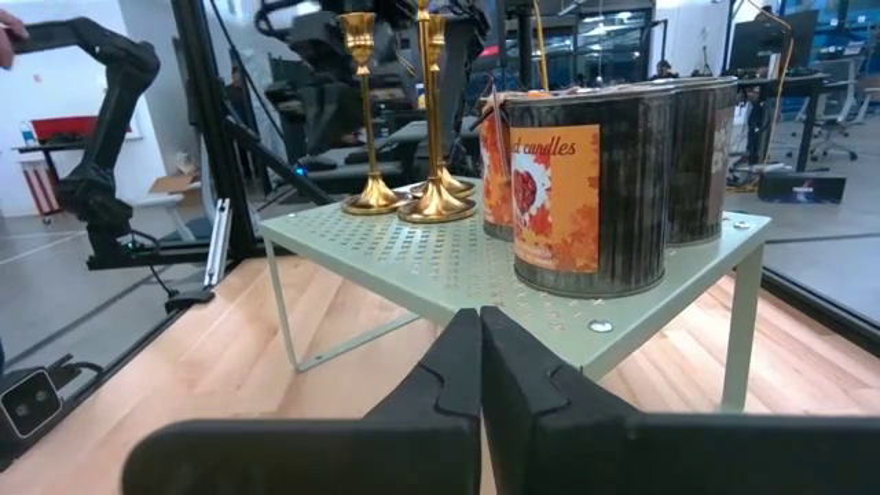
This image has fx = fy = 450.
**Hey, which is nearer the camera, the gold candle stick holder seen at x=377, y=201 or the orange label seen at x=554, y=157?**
It looks like the orange label is nearer.

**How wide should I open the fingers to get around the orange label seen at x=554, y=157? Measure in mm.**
My estimate is 36 mm.

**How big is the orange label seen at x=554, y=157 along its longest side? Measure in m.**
My estimate is 0.057 m.

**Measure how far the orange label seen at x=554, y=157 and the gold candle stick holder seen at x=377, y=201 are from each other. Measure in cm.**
approx 24.5 cm

